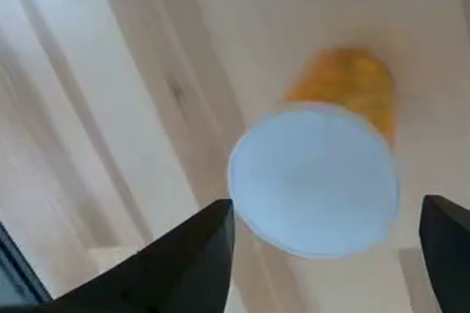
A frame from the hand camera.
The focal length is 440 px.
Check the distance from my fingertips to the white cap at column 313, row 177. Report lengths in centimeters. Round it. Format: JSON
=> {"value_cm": 1}
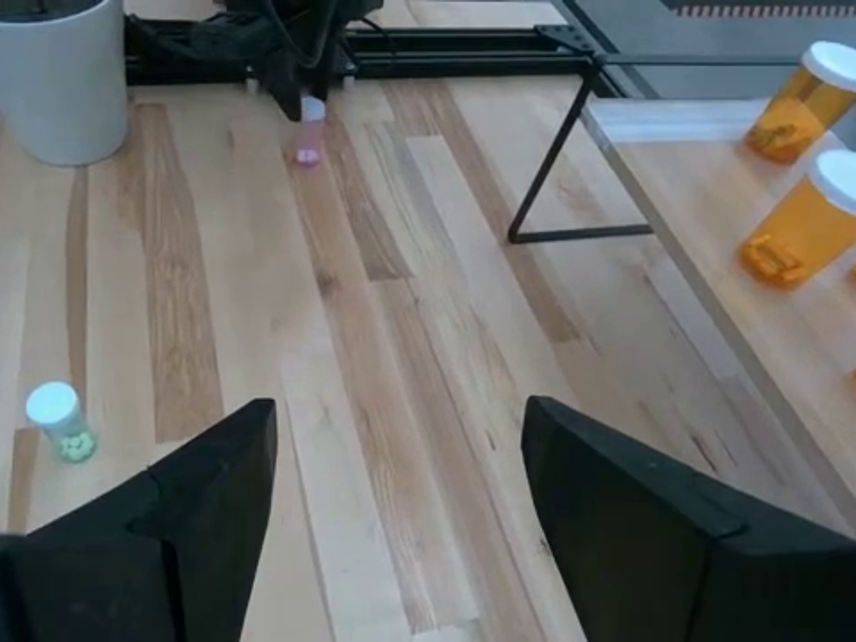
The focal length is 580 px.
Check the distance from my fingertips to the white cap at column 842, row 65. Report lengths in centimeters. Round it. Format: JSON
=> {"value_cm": 43}
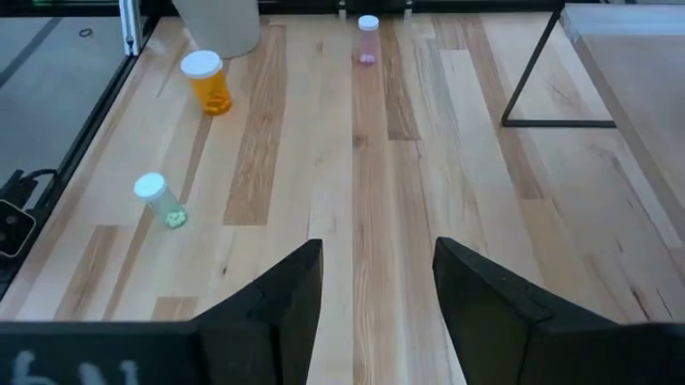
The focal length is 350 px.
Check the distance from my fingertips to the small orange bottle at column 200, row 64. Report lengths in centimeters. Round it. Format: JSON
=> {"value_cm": 38}
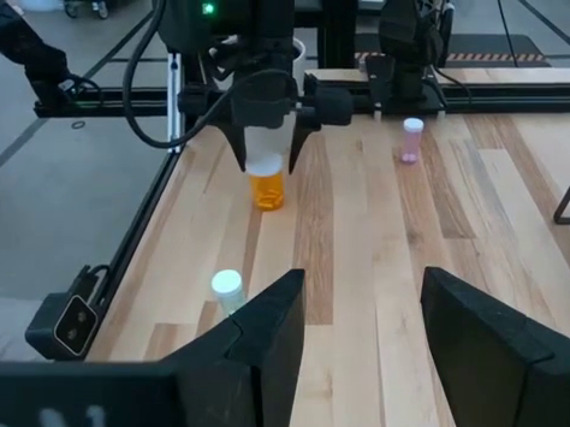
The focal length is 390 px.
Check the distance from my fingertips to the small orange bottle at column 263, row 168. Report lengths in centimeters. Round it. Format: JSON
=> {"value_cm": 36}
